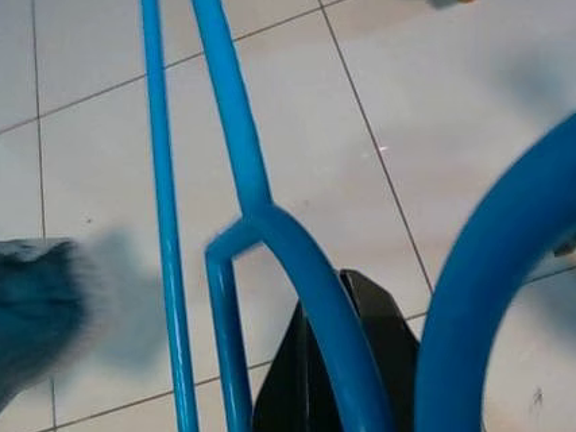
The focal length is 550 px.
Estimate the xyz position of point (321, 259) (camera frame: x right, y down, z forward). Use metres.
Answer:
(0.005, 0.006, 0.077)

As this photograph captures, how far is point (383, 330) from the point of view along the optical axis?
0.242 ft

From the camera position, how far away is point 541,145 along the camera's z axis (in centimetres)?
5.8

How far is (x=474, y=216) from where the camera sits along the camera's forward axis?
2.40 inches

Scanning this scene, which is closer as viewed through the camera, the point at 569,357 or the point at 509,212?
the point at 509,212

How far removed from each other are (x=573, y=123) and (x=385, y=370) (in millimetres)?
35

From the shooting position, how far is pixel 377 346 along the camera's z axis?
0.228ft

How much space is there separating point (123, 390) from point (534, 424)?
0.597 meters

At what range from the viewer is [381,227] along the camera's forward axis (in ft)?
2.776

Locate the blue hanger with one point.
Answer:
(248, 165)

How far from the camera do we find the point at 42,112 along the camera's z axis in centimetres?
113.2

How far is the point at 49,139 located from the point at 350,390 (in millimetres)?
1140

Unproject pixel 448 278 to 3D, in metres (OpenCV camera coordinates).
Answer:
(0.018, 0.007, 0.062)

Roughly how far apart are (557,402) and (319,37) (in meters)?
0.721

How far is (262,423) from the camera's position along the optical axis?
0.072 m

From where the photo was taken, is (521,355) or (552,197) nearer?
(552,197)

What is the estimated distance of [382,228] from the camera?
2.771ft

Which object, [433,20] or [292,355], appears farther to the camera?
[433,20]
